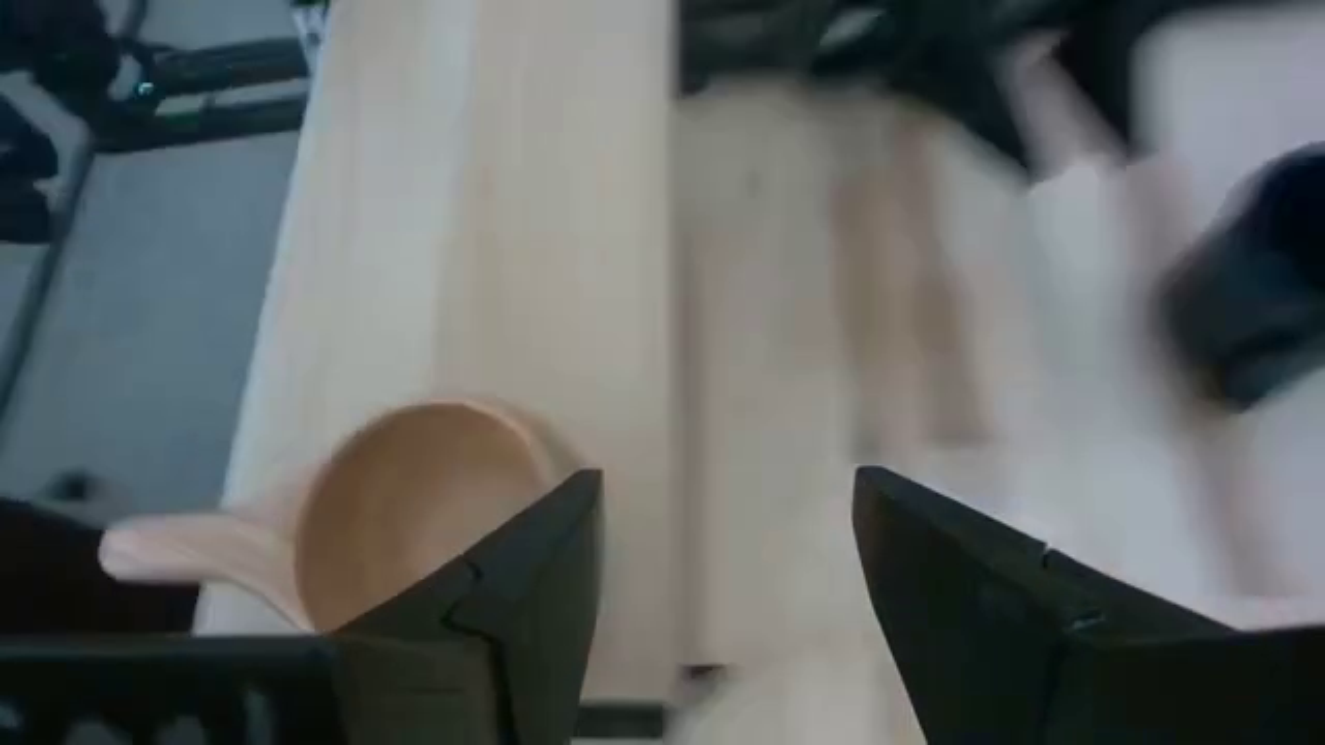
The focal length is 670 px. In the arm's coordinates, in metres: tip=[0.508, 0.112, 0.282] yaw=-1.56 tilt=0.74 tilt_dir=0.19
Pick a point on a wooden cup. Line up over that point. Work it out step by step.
Wooden cup: at (439, 472)
Spot straight below the gripper: (767, 593)
Gap right in the picture ≈ -0.113 m
Gap up in the picture ≈ 0.033 m
Picture right, in the arm's axes = (cos(yaw), sin(yaw)) = (cos(-1.56), sin(-1.56)) = (0.011, -1.000)
Picture up, in the arm's axes = (-sin(yaw), cos(yaw)) = (1.000, 0.011)
Move = gap right × picture right + gap up × picture up = -0.113 × (0.011, -1.000) + 0.033 × (1.000, 0.011) = (0.032, 0.113) m
Target = tip + move = (0.508, 0.112) + (0.032, 0.113) = (0.540, 0.225) m
Distance to move = √(0.032² + 0.113²) = 0.117 m
Lined up already (within 0.02 m)? 0.117 ≥ 0.02, so no
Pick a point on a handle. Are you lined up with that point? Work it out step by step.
Handle: at (210, 547)
Spot straight below the gripper: (767, 593)
Gap right in the picture ≈ -0.170 m
Gap up in the picture ≈ 0.003 m
Picture right, in the arm's axes = (cos(yaw), sin(yaw)) = (cos(-1.56), sin(-1.56)) = (0.011, -1.000)
Picture up, in the arm's axes = (-sin(yaw), cos(yaw)) = (1.000, 0.011)
Move = gap right × picture right + gap up × picture up = -0.170 × (0.011, -1.000) + 0.003 × (1.000, 0.011) = (0.001, 0.170) m
Target = tip + move = (0.508, 0.112) + (0.001, 0.170) = (0.509, 0.282) m
Distance to move = √(0.001² + 0.170²) = 0.170 m
Lined up (within 0.02 m)? 0.170 ≥ 0.02, so no
